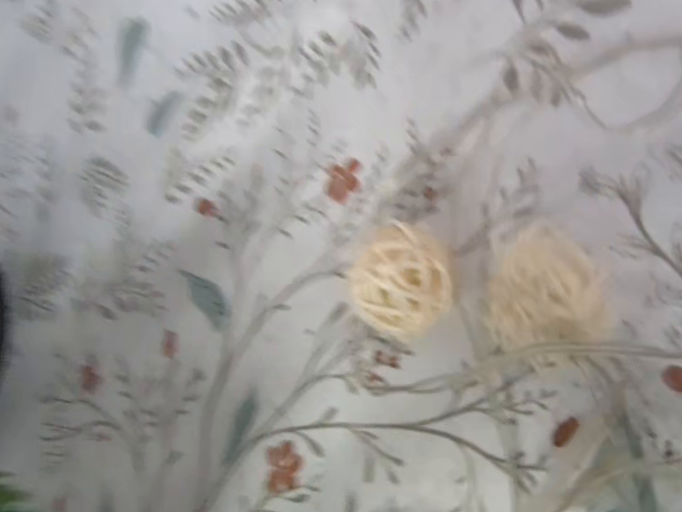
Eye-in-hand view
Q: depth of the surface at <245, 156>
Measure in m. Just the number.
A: 0.228
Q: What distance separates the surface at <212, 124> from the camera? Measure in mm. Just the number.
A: 241
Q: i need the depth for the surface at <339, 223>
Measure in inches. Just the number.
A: 7.8
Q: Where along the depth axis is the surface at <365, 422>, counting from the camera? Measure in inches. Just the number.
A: 7.1
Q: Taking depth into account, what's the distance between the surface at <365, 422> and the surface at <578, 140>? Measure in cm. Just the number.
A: 10.0
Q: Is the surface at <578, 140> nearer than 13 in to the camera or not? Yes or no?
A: Yes.
